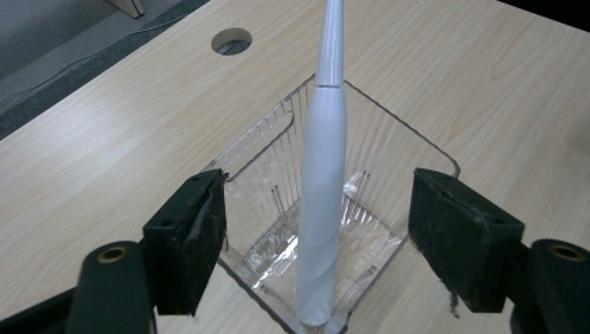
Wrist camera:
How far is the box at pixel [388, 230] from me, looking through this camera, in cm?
24.1
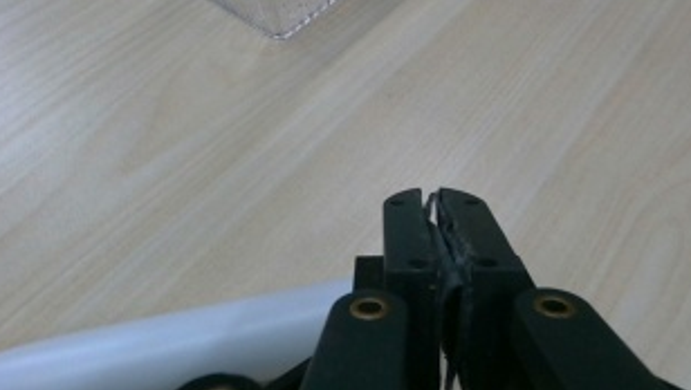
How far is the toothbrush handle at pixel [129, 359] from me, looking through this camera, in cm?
14.3
